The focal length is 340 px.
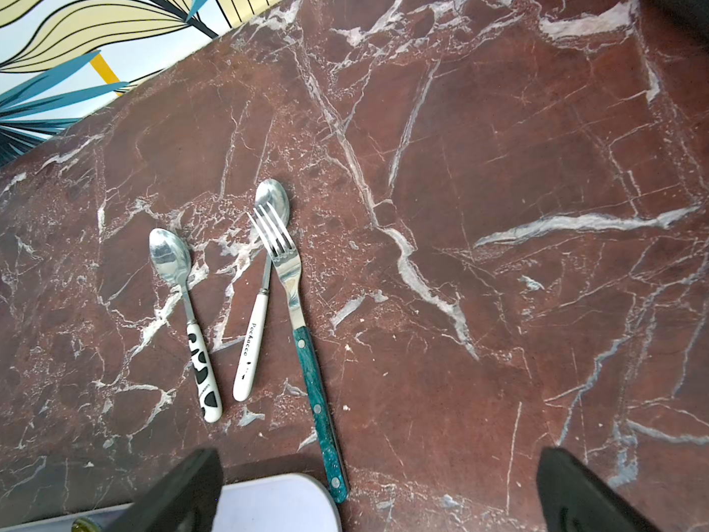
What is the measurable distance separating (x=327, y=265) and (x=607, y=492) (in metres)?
0.230

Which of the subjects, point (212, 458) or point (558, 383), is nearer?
point (212, 458)

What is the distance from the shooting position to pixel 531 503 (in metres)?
0.190

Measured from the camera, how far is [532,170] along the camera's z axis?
9.32 inches

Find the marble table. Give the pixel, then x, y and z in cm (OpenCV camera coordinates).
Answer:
(581, 288), at (14.6, 1.4, 20.7)

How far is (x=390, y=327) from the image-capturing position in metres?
0.250

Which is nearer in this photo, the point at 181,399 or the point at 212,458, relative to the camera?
the point at 212,458

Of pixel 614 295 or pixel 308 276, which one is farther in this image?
pixel 308 276

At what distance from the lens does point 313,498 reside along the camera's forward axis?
237 mm

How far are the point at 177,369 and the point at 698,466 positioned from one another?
375 millimetres

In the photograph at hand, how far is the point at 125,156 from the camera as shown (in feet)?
1.403

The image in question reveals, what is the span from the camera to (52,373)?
38.2 centimetres

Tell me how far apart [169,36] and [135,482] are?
465 millimetres

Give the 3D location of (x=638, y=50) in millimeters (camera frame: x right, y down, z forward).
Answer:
(202, -142, 228)

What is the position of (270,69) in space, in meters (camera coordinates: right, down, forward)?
(-0.087, -0.193, 0.368)

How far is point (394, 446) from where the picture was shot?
228mm

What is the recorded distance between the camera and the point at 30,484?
352 millimetres

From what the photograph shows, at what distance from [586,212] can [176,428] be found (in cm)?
36.0
